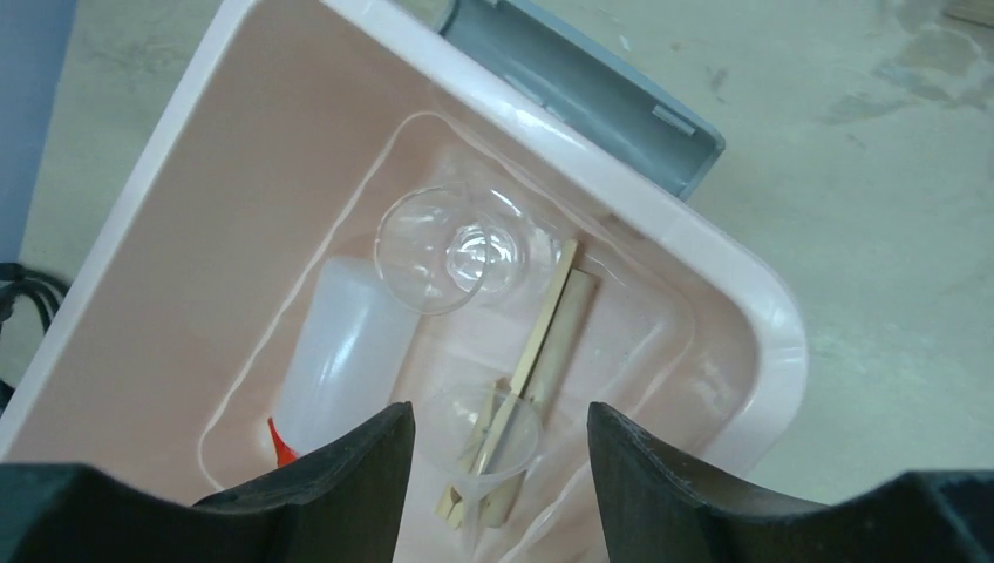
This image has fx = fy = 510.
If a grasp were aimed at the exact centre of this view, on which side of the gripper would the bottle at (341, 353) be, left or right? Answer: left
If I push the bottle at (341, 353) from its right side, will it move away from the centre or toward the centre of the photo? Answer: away from the centre
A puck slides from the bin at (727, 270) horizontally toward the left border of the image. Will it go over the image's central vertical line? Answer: yes
